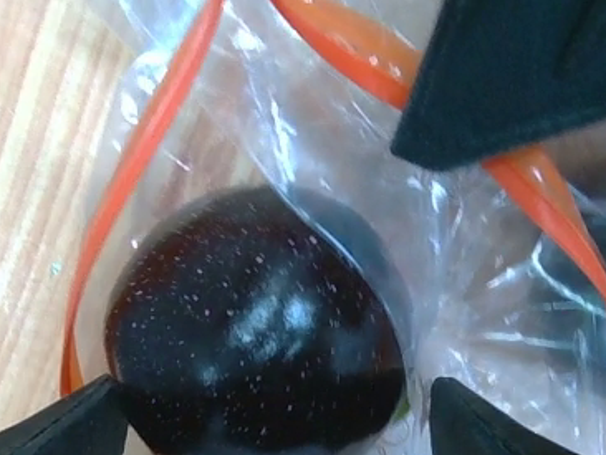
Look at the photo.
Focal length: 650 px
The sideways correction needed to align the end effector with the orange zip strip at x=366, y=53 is 2.1 centimetres right.
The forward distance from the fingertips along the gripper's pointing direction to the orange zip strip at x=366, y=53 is 6.0 centimetres.
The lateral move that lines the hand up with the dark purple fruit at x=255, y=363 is 0.3 centimetres left.
